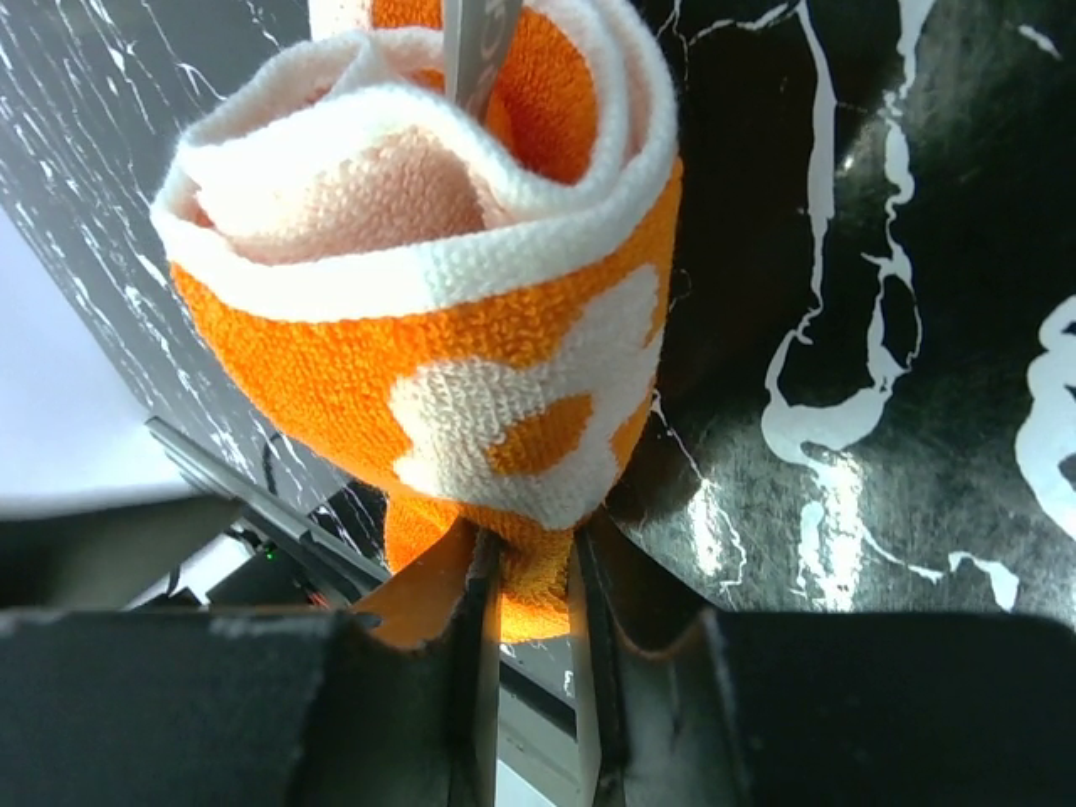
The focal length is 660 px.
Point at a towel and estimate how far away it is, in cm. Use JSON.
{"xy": [427, 284], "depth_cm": 6.8}
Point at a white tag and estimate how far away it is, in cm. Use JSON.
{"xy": [468, 66], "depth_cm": 7.9}
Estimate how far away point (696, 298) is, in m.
0.12
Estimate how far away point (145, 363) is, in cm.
50.5
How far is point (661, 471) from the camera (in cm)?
15.1
